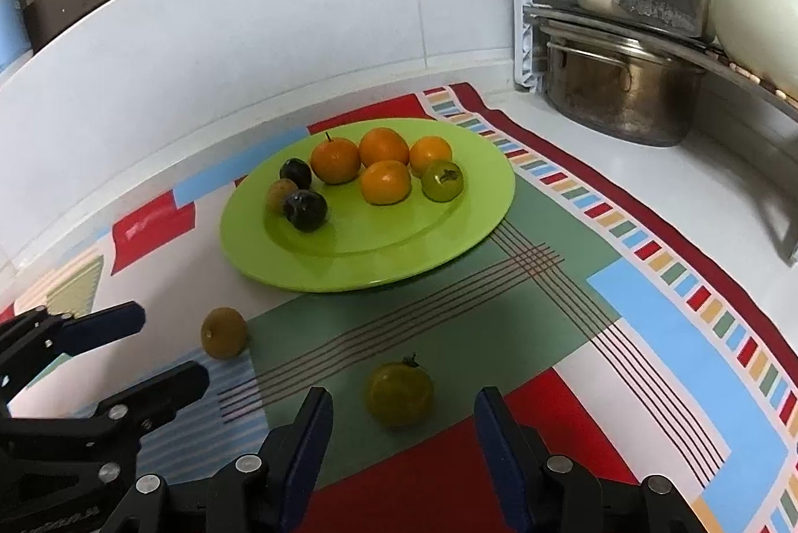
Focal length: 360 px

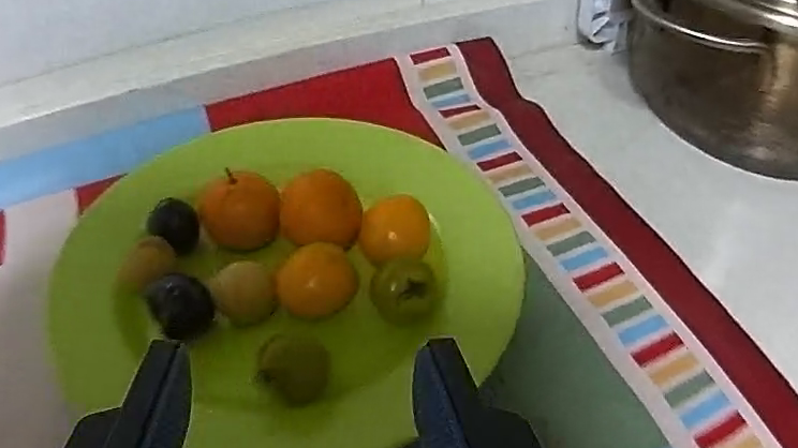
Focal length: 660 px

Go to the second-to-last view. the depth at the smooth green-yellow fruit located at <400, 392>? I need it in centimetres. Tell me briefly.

The camera is 13.8 cm from the smooth green-yellow fruit located at <400, 392>.

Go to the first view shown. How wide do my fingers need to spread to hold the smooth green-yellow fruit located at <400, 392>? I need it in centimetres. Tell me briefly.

3.0 cm or so.

